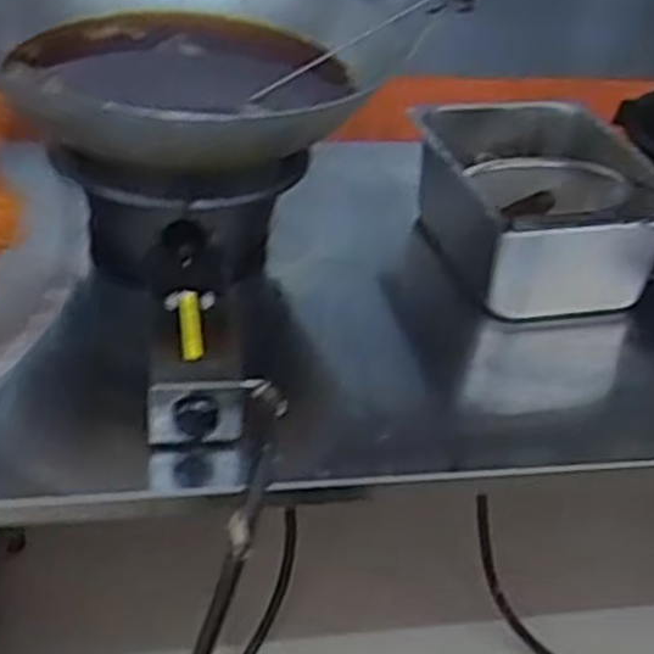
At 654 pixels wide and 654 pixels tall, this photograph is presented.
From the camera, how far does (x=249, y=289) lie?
47.39 inches

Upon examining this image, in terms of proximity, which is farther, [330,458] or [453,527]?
[453,527]

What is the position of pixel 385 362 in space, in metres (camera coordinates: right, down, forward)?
(0.075, 0.045, 1.236)

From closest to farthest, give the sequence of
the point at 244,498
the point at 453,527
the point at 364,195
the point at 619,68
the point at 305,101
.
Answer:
the point at 244,498 < the point at 305,101 < the point at 364,195 < the point at 619,68 < the point at 453,527

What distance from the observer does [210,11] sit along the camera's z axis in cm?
121.2

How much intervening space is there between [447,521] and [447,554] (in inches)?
3.59

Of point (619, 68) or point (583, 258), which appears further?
point (619, 68)

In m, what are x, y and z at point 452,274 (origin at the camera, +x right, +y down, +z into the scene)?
(0.159, -0.067, 1.218)

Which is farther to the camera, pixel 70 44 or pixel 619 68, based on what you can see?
pixel 619 68

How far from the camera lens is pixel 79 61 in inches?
45.04

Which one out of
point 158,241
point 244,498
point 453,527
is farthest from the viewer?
point 453,527

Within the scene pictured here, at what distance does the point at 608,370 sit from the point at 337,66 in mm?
475

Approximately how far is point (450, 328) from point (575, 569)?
2.733 feet

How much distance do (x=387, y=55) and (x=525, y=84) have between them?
0.519 metres

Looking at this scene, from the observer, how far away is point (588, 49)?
4.819 feet

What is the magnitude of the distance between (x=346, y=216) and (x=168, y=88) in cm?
29.8

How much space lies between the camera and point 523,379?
1096mm

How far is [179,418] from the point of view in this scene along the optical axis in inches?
35.06

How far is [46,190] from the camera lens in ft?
4.078

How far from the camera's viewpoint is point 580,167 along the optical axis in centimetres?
123.6

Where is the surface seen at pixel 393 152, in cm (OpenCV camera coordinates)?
(10.1, -26.4, 144.2)

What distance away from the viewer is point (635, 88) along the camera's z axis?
1.585 meters

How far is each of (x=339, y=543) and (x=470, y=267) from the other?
956 mm
